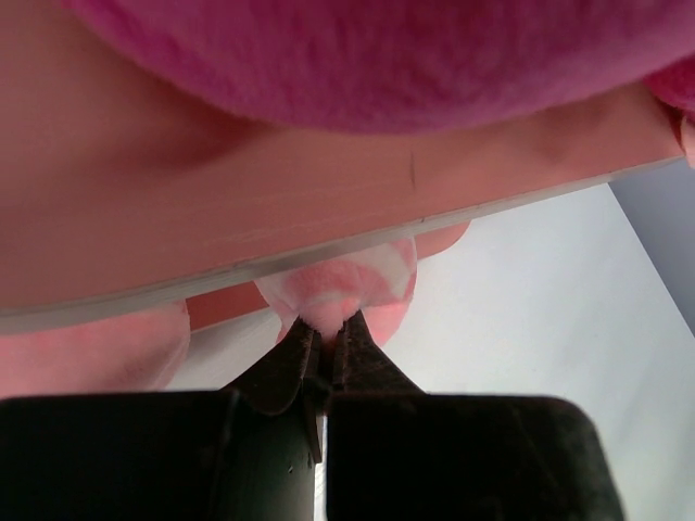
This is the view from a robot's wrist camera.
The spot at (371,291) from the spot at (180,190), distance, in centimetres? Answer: 8.4
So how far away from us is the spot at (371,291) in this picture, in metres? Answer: 0.133
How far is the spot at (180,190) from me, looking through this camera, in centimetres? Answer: 5.6
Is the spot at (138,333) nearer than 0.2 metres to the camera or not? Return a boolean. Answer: True
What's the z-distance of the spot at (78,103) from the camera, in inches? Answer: 2.0
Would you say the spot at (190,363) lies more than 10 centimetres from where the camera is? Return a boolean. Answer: True
